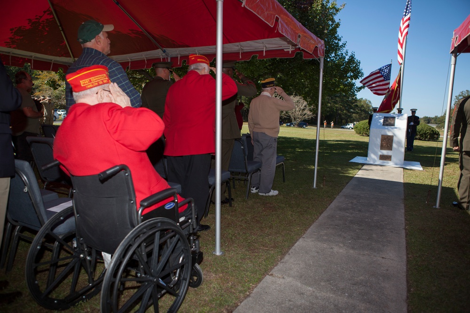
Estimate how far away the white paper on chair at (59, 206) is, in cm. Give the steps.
Edges: (47, 210), (72, 200)
True span ≈ 24.1 cm
Span in the image = sqrt((72 - 47)^2 + (210 - 200)^2) = 27 px
Focal length ≈ 320 px
Distance = focal length * true span / span in the image = 320 * 24.1 / 27 = 285.6 cm
